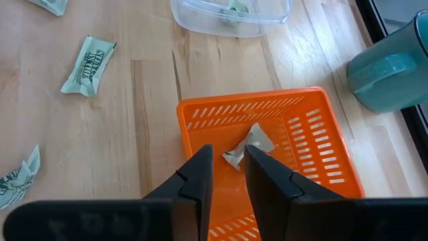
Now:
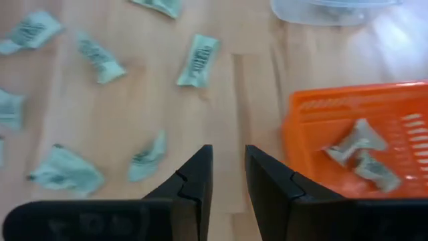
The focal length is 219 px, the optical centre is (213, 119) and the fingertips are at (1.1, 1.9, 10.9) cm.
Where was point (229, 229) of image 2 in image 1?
out of view
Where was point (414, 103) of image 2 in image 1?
[297, 108]
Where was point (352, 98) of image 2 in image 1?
[246, 105]
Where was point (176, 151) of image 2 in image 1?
[56, 170]
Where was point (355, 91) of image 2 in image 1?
[248, 98]
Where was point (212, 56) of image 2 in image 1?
[105, 61]
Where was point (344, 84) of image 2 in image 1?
[240, 92]
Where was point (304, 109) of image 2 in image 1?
[197, 116]
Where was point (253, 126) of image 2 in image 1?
[151, 135]
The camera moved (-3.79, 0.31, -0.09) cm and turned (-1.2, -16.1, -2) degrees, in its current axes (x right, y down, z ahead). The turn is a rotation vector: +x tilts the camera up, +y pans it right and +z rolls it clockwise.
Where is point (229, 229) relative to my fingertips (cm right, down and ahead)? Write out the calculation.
Match in image 1: out of view, so can't triangulate
Depth by eye: about 18.4 cm
Right of the camera = (x - centre x) * depth / focal length = (229 - 213) * 18.4 / 219 = 1.3 cm
Down from the camera = (y - centre y) * depth / focal length = (229 - 119) * 18.4 / 219 = 9.2 cm
Offset = (right, down, depth) - fingertips = (1.3, 9.2, 18.4) - (1.1, 1.9, 10.9) = (0.2, 7.3, 7.5) cm
If I closed now, would that point be between the fingertips? no
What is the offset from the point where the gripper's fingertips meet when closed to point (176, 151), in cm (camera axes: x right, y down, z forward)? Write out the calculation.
Match in image 1: (56, 170)
Lens distortion: small
With the camera's turn undone = (56, 170) rotated by (1.2, 16.1, 2) degrees = (134, 155)
Disparity in x = 134 - 176 = -42 px
Pixels from centre = 134 - 213 = -79 px
Depth = (focal length * move right - pixels from centre * move ahead) / disparity = (219 * (-3.79) - (-79) * (-0.09)) / (-42) = (-830.01 - 7.11) / (-42) = -837.12 / (-42) = 19.9 cm
Right of the camera = (x - centre x) * depth / focal length = (176 - 213) * 19.9 / 219 = -3.4 cm
Down from the camera = (y - centre y) * depth / focal length = (151 - 119) * 19.9 / 219 = 2.9 cm
Offset = (right, down, depth) - fingertips = (-3.4, 2.9, 19.9) - (1.1, 1.9, 10.9) = (-4.5, 1.0, 9.0) cm
If I closed now, would that point be between the fingertips? no
